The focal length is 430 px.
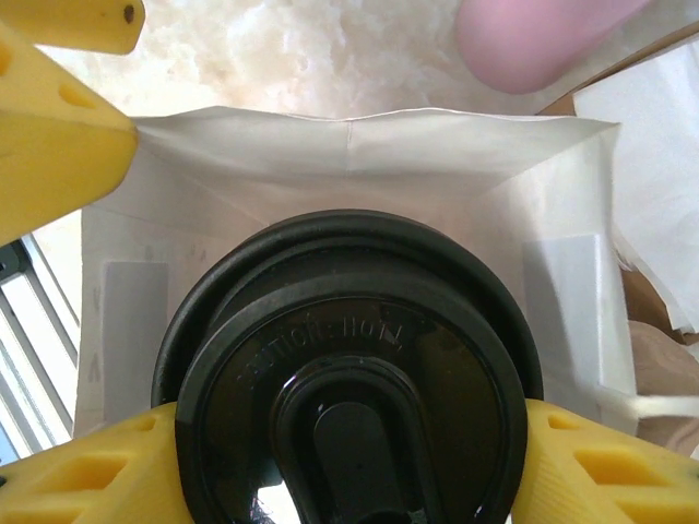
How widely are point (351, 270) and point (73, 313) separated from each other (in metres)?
0.349

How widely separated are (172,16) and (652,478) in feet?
1.366

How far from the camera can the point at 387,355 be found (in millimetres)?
81

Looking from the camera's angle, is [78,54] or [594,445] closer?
[594,445]

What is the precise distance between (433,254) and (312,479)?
5.0 cm

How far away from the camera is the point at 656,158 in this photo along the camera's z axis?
0.320m

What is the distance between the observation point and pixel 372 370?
78 mm

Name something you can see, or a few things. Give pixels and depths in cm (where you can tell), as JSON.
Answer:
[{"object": "takeout coffee", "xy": [350, 382], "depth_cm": 7.8}, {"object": "white paper bag", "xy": [360, 154]}]

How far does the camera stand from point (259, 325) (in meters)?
0.077

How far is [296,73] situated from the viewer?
0.353m

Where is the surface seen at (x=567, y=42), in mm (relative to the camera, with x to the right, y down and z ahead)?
(144, -149, 282)

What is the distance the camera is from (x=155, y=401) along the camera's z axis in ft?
0.304

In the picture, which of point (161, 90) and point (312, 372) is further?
point (161, 90)

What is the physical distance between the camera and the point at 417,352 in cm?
8.1

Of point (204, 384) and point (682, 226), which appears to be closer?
point (204, 384)

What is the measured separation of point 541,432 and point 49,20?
15.4 centimetres

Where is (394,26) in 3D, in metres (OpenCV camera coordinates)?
(0.038, -0.201, 0.357)

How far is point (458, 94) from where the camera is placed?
1.179 ft
